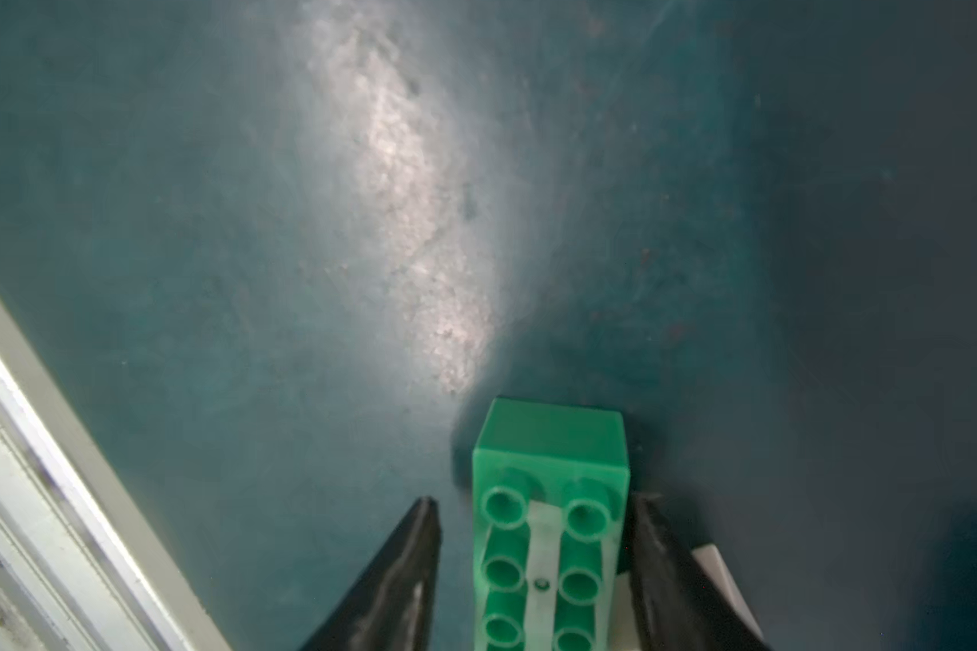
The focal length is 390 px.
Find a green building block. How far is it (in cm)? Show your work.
Position in the image: (549, 461)
Edge pixels: (473, 524), (622, 524)
Span in pixels = 622 − 473 = 149 px
Actual span ≈ 3.3 cm
Distance = focal length × actual span / span in pixels = 390 × 3.3 / 149 = 8.6 cm
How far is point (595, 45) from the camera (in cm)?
7.7
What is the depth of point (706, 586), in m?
0.067
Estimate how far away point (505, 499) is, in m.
0.086
